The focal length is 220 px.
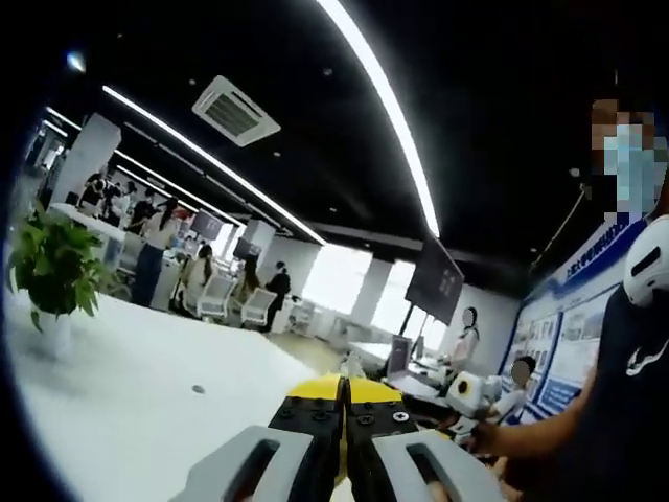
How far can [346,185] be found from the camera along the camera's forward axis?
3125 millimetres

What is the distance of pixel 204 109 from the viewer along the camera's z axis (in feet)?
5.295

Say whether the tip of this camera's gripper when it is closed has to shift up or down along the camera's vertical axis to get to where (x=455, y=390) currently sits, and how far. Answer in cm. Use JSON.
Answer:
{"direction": "down", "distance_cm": 14.5}

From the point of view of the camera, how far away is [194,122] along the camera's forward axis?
2.187 m

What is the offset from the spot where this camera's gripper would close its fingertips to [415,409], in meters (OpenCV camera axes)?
(0.124, 0.186, 0.191)

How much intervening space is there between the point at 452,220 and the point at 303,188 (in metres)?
2.496

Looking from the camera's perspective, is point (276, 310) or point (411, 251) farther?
point (411, 251)

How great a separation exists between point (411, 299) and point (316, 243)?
547.6 cm

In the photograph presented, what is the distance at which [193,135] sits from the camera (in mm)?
2548

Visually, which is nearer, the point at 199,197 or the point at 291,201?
the point at 291,201

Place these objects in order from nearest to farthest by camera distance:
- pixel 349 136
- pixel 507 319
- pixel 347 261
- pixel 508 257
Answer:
pixel 349 136 → pixel 508 257 → pixel 507 319 → pixel 347 261

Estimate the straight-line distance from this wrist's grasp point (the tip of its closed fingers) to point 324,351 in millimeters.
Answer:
4475

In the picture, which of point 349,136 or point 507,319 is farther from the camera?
point 507,319

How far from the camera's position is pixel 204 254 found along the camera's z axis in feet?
7.816

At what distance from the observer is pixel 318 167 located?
2856mm

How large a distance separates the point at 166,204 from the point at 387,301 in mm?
4678

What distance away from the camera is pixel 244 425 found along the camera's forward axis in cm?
42.1

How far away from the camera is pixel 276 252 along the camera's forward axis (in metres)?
6.647

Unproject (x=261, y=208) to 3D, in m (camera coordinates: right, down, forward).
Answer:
(-2.243, -1.707, 5.481)

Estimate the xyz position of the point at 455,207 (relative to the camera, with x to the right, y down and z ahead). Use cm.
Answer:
(145.2, -85.3, 258.0)

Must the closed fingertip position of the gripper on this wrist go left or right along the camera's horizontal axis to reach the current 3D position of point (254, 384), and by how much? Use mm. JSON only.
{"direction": "left", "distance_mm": 320}

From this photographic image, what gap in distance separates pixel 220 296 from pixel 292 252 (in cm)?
416.5

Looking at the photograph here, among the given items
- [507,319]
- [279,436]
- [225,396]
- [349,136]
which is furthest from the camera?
[507,319]

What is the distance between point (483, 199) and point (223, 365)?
283.2 centimetres

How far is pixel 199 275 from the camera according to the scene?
7.305ft

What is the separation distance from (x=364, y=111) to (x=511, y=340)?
14.113 ft

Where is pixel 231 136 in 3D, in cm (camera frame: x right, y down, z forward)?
(-143.4, -171.0, 212.7)
